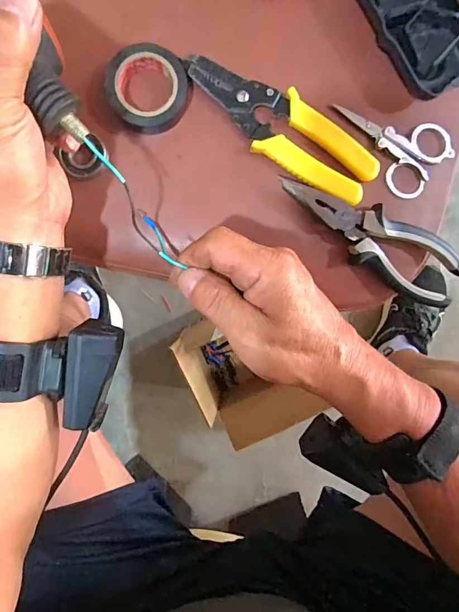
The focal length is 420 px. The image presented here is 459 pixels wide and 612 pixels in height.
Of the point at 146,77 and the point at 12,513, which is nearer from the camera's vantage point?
the point at 12,513

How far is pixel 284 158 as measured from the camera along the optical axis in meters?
0.312

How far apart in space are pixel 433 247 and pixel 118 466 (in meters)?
0.347

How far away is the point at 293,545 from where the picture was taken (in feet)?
1.552

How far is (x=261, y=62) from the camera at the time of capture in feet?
1.020

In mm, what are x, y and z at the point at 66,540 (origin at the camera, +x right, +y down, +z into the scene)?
(-151, 216, 386)

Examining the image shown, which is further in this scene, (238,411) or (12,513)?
(238,411)

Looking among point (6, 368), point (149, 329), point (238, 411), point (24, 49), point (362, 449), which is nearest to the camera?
point (24, 49)

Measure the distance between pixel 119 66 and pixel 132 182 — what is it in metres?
0.078

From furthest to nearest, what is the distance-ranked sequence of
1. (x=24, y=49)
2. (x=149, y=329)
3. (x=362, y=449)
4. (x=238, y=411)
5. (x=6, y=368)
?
1. (x=149, y=329)
2. (x=238, y=411)
3. (x=362, y=449)
4. (x=6, y=368)
5. (x=24, y=49)

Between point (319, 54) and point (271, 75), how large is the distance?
3.9cm

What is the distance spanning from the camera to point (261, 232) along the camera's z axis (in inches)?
12.96

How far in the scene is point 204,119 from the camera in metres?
0.313

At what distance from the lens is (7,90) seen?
0.201m

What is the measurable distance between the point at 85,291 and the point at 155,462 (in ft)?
1.219

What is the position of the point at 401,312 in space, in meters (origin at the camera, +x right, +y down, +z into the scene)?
(0.296, 0.011, 0.718)

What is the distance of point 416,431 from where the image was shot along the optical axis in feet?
0.848

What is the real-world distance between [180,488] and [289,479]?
0.698 ft

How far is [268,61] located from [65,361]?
259mm

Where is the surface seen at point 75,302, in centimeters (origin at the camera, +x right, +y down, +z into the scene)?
(-23.4, -0.5, 63.6)

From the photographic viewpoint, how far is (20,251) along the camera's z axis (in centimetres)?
23.5

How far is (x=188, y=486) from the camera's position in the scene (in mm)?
818

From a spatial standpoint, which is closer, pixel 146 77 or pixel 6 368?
pixel 6 368
